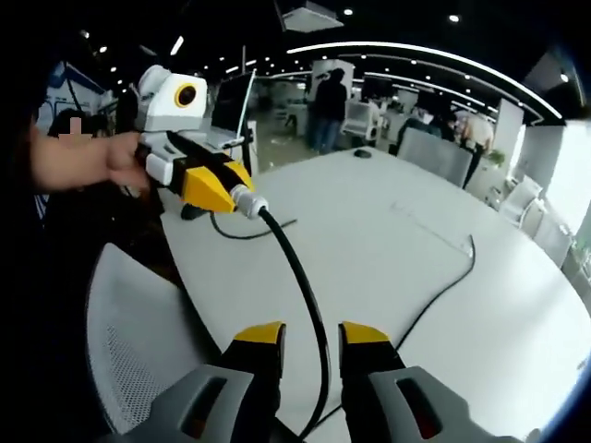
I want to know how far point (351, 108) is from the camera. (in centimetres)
Close to 251.6 cm.
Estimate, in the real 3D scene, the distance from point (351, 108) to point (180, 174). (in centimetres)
About 310.2 cm apart.
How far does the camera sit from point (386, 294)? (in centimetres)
About 33.2 cm.
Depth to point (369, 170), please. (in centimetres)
I'd estimate 81.5 cm.
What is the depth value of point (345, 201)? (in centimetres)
About 57.9 cm.
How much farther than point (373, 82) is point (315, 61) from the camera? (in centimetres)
Something like 107.8 cm.
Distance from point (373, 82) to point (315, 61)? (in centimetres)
I'd say 227.1 cm.
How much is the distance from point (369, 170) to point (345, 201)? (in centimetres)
My estimate is 34.1 cm.
